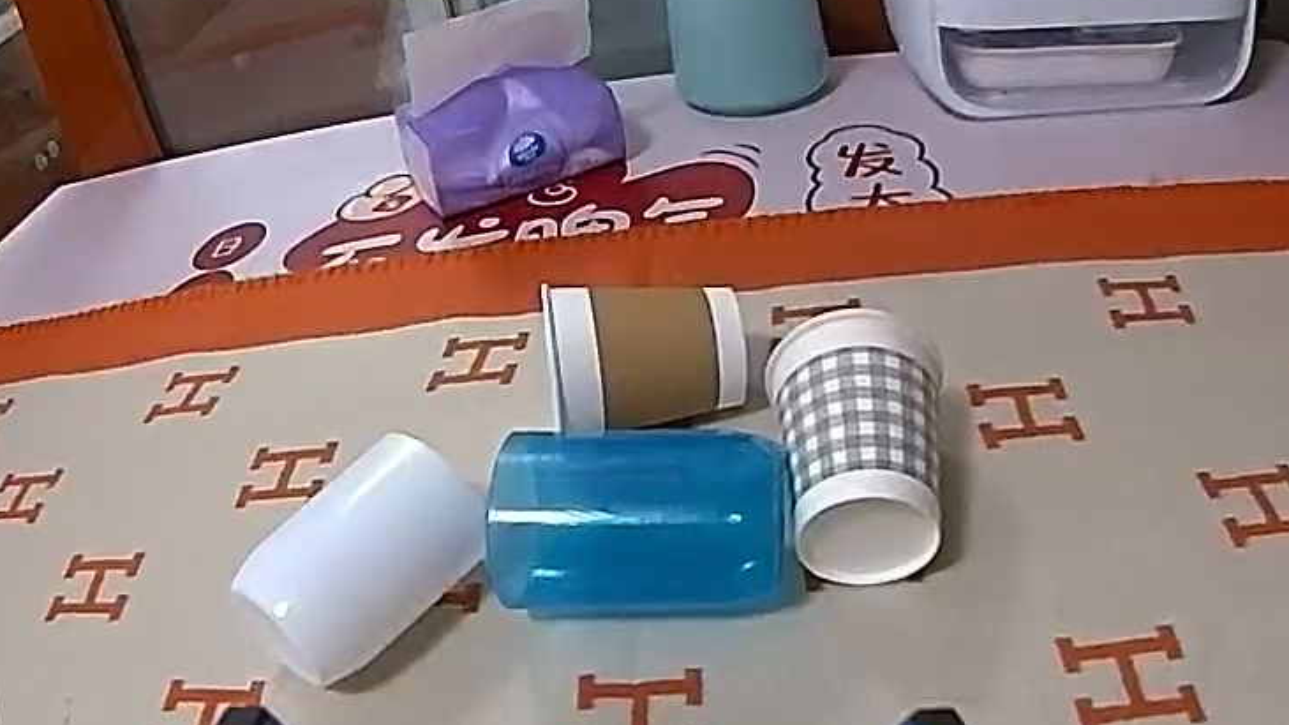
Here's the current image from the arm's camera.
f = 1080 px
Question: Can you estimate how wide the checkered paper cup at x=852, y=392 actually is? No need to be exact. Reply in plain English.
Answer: roughly 0.06 m

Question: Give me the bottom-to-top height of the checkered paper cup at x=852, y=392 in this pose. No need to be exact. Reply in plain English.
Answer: I'd say 0.07 m.

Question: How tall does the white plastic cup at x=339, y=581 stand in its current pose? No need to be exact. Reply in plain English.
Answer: It's 0.05 m tall.

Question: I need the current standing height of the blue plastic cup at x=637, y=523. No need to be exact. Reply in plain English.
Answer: It stands 0.06 m high.

